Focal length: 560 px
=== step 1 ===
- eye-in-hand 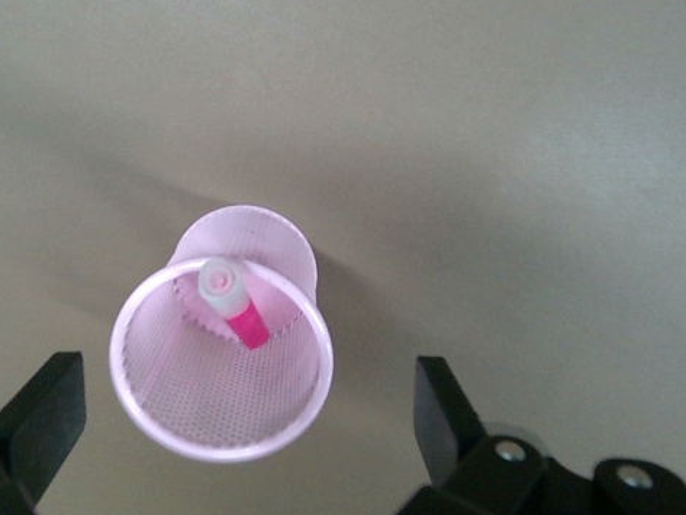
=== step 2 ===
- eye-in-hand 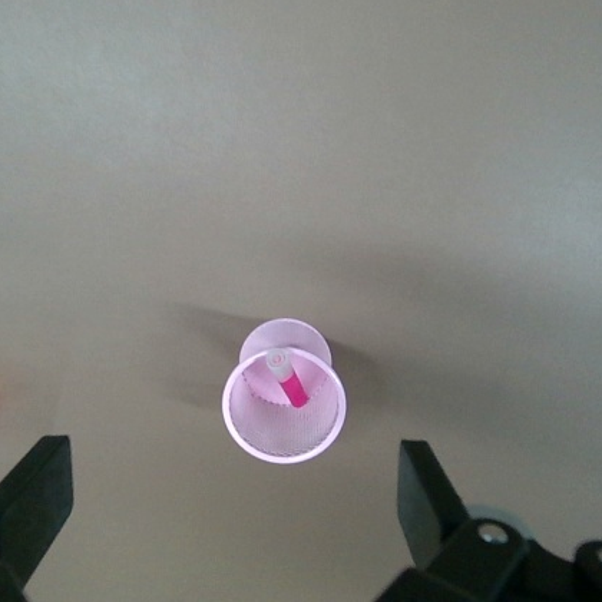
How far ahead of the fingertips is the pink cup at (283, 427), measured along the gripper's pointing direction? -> The pink cup at (283, 427) lies ahead of the gripper tips, along the gripper axis, by 0.288 meters.
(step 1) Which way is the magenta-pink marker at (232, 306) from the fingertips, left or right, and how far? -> Seen from the wrist camera, the magenta-pink marker at (232, 306) is offset from the fingertips by 0.010 meters left.
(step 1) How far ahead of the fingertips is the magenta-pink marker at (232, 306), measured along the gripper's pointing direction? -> Ignoring sideways offset, the magenta-pink marker at (232, 306) is ahead of the fingertips along the tool axis by 0.054 meters.
